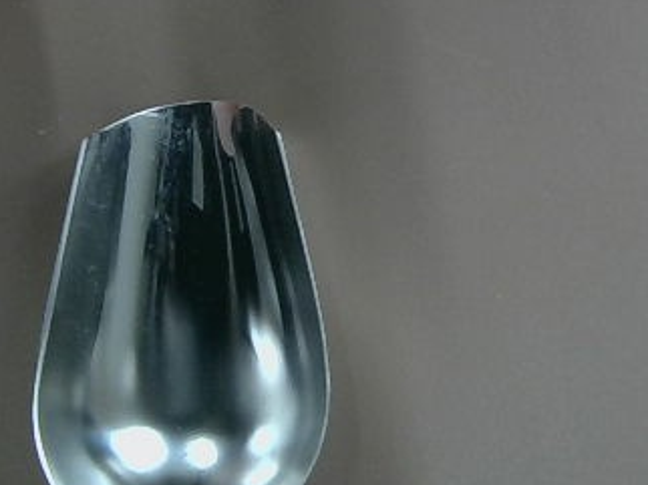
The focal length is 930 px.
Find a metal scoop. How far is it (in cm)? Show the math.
Location: (182, 369)
Opposite edges: (39, 361), (325, 361)
Apparent size = 325 - 39 = 286 px
Real size: about 9.5 cm
Distance = focal length * real size / apparent size = 930 * 9.5 / 286 = 30.9 cm
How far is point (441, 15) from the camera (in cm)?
33.6
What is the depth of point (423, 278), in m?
0.337
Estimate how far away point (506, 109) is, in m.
0.335
